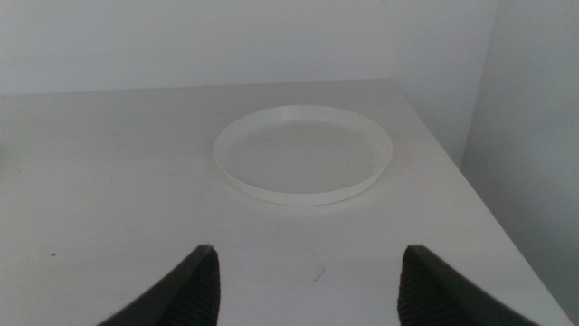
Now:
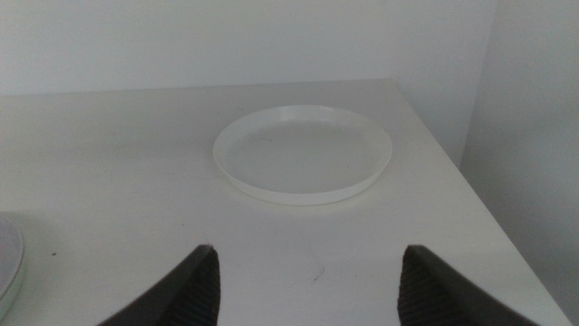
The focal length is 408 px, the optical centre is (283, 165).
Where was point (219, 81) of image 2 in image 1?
[219, 81]
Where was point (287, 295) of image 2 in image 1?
[287, 296]
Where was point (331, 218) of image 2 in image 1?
[331, 218]
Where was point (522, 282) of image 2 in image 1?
[523, 283]
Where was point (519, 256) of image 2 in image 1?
[520, 256]
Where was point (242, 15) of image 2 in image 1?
[242, 15]
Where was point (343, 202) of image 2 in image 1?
[343, 202]
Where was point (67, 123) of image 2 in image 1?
[67, 123]
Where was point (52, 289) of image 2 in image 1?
[51, 289]
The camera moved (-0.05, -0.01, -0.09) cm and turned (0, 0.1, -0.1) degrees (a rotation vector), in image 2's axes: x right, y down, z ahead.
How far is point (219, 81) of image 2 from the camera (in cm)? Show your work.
In image 1: (219, 81)
Lens distortion: small
With the camera's turn undone = (219, 81) rotated by (0, -0.1, 0.1) degrees = (218, 81)
Disparity in x = 218 - 219 = -1 px, too small to triangulate
Estimated depth: about 61.9 cm
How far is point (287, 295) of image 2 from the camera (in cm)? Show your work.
In image 1: (287, 296)
Lens distortion: small
With the camera's turn undone = (287, 296) rotated by (0, -0.1, 0.1) degrees = (286, 296)
Disparity in x = 286 - 287 = -1 px, too small to triangulate
Estimated depth: about 28.6 cm
